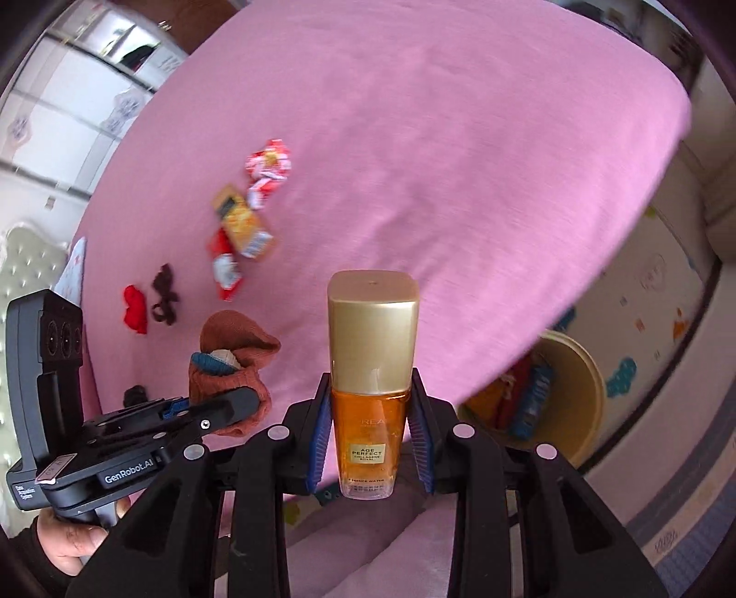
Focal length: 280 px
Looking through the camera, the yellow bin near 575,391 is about 17.0 in away.
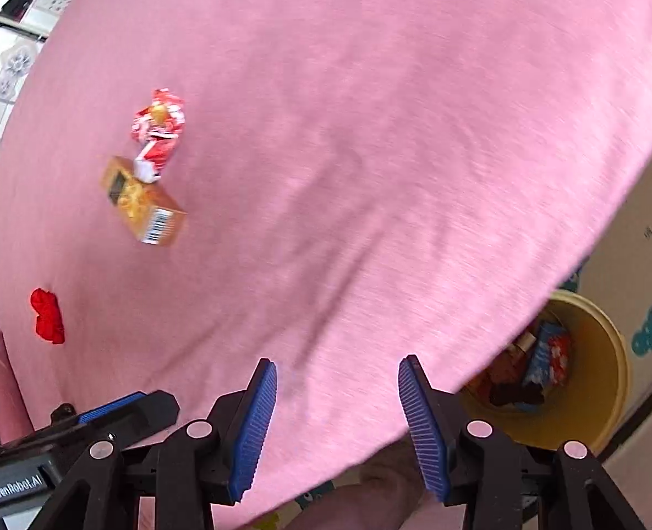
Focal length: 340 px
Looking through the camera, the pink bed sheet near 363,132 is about 7.9 in away.
